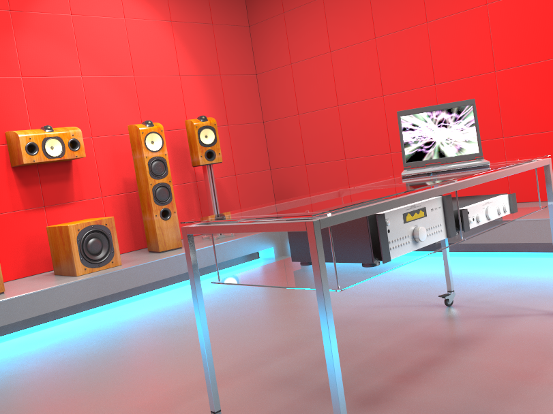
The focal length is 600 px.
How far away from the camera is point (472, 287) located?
3.31 metres

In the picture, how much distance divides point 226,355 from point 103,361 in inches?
25.1

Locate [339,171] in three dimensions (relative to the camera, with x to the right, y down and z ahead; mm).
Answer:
(598, -339, 5736)

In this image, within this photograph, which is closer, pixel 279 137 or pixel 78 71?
pixel 78 71

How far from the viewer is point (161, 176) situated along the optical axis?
4.76 meters

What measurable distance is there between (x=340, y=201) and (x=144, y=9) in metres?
4.20

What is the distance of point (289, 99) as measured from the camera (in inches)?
238

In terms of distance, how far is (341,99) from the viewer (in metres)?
5.59

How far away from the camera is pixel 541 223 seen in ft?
12.2

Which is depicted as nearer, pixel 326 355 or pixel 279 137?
pixel 326 355

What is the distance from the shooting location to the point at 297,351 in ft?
8.69

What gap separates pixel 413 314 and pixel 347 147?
2894mm

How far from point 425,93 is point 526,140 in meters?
0.91

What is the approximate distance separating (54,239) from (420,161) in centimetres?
275

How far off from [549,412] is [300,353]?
1087mm

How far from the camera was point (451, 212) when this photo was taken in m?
2.04

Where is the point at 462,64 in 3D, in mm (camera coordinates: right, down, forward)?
(1443, -1109, 4741)

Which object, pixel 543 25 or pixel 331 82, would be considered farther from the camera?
pixel 331 82

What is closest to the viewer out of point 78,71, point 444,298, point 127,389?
point 127,389

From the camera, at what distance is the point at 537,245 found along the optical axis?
156 inches

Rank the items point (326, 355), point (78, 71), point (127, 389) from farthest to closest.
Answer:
1. point (78, 71)
2. point (127, 389)
3. point (326, 355)

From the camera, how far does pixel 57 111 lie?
472cm

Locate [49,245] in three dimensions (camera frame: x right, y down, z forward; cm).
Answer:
(-165, 28, 434)
